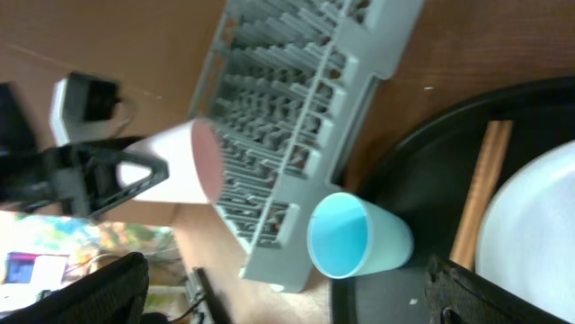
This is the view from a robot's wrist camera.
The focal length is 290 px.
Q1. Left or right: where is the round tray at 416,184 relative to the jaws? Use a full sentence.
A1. The lateral correction needed for the round tray at 416,184 is to the right.

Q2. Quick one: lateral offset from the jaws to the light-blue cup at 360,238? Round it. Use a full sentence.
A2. To line the gripper up with the light-blue cup at 360,238, it needs to move 3 inches to the right.

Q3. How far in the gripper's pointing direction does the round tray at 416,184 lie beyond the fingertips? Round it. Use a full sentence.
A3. To be level with the round tray at 416,184, the gripper must still advance 8 inches.

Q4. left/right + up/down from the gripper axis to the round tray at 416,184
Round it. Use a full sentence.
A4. Aligning the claw with the round tray at 416,184 in the end effector's frame takes 5 inches to the right and 3 inches down.

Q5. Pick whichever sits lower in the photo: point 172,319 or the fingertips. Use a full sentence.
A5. Point 172,319 is lower in the photo.

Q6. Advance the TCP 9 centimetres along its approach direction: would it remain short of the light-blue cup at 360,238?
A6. Yep.

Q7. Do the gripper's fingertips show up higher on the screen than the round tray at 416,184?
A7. Nope.

